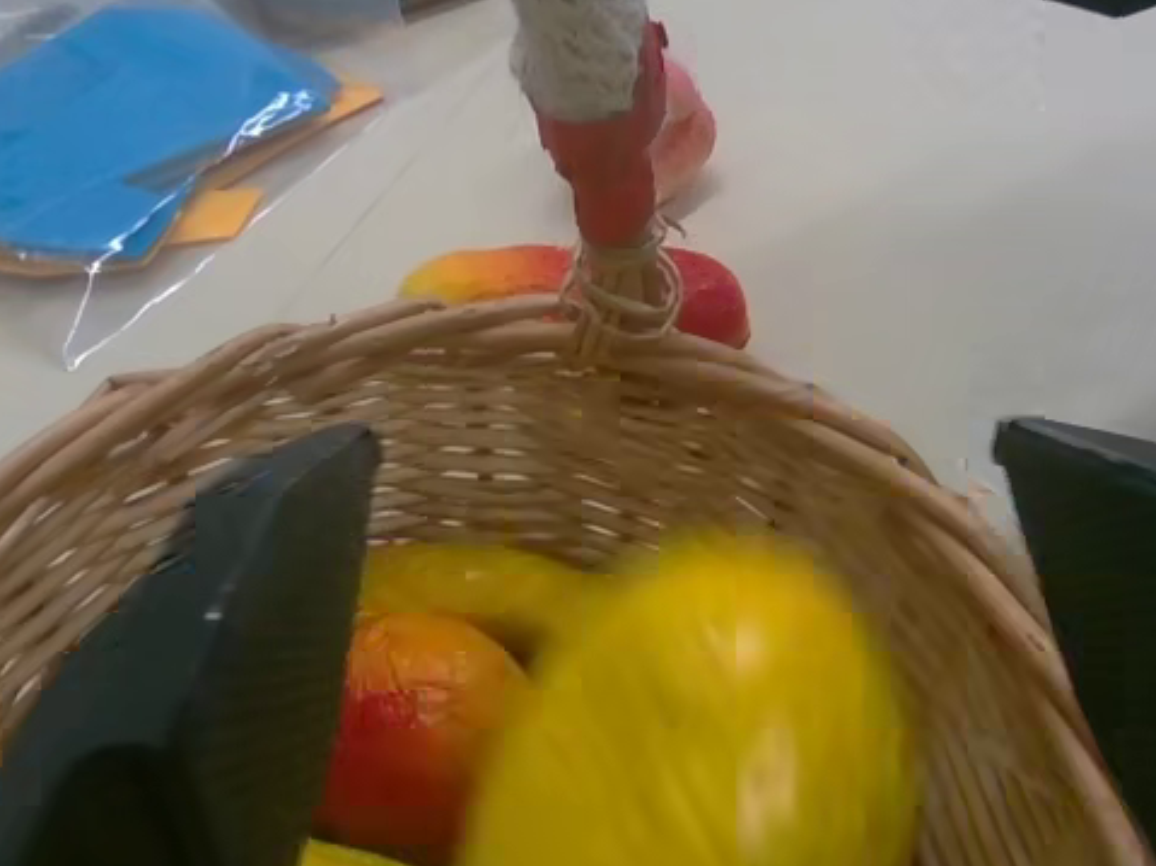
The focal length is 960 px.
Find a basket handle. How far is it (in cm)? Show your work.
Pixel: (590, 44)
Edge pixels: (516, 79), (664, 44)
Size in the image = sqrt((664 - 516)**2 + (79 - 44)**2) = 152 px
True size ~ 2.3 cm
Depth = focal length * true size / size in the image = 960 * 2.3 / 152 = 14.5 cm
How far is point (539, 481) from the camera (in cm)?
22.4
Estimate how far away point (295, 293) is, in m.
0.389
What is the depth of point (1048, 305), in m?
0.328
